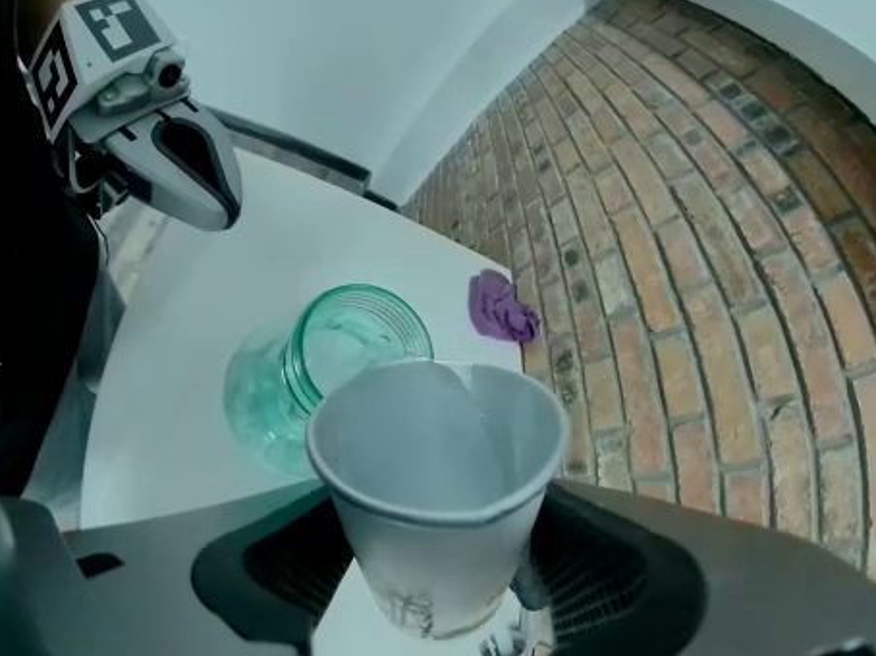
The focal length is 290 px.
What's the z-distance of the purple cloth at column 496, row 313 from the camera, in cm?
51.4 centimetres.
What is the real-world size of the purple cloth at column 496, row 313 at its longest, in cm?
15.6 centimetres.
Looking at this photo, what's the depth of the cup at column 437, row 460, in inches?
4.0 inches.
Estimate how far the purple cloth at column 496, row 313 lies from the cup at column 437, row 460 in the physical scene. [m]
0.436 metres.
